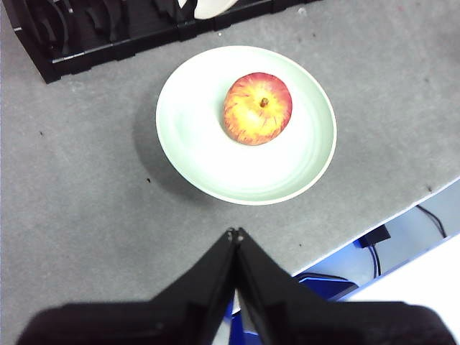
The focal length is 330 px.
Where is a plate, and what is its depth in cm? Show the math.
Location: (269, 172)
Edges: (156, 125), (336, 125)
Size in pixels = 336 − 156 = 180 px
Physical size ≈ 19.9 cm
Depth = focal length × physical size / size in pixels = 330 × 19.9 / 180 = 36.5 cm
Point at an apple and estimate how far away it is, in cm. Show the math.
Location: (257, 103)
Edges: (257, 72), (257, 144)
Size in pixels = 144 − 72 = 72 px
Physical size ≈ 7.5 cm
Depth = focal length × physical size / size in pixels = 330 × 7.5 / 72 = 34.4 cm
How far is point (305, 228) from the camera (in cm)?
34.4
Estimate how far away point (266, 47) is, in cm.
43.2
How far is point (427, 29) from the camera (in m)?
0.479
